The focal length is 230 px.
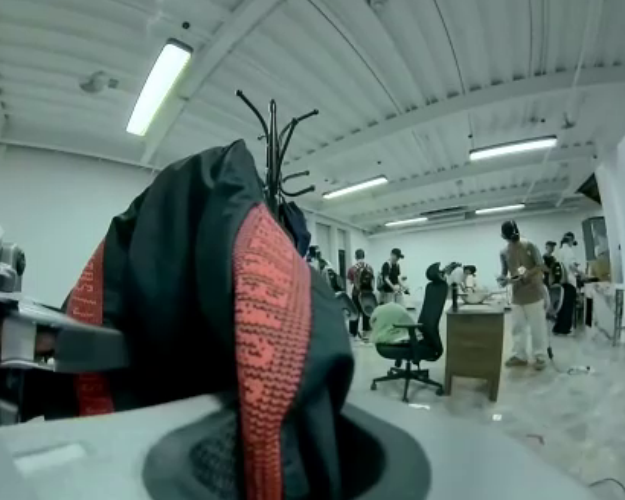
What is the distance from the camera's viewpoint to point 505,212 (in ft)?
13.455

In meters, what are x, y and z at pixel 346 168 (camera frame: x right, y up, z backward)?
(0.570, 1.344, -3.699)

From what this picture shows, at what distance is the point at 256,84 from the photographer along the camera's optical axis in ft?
6.324

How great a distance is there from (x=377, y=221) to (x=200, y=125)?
3819 mm

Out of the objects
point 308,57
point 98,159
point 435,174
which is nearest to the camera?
point 308,57

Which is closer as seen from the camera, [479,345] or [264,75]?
[479,345]

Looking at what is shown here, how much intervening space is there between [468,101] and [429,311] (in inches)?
85.32

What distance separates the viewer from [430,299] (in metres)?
2.018

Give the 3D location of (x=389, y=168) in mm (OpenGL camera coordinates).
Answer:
(1299, 1378, -3723)

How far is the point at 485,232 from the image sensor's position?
426.3cm

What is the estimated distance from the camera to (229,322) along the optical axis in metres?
0.087

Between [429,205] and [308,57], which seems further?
[429,205]

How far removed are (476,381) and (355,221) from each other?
3.859 metres

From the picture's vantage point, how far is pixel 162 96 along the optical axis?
1416 millimetres

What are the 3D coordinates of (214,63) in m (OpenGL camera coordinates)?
(-0.710, 1.429, -1.396)

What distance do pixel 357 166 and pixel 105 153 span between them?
142.67 inches

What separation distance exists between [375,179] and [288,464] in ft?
12.071

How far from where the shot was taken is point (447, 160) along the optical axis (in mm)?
3393

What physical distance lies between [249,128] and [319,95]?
95.9cm

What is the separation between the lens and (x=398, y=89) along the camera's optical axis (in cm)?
204.8

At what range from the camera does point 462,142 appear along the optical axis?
2869 mm

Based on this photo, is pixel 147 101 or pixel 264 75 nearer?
pixel 147 101

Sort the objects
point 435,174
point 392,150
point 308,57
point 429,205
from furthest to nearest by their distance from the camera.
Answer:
point 429,205, point 435,174, point 392,150, point 308,57
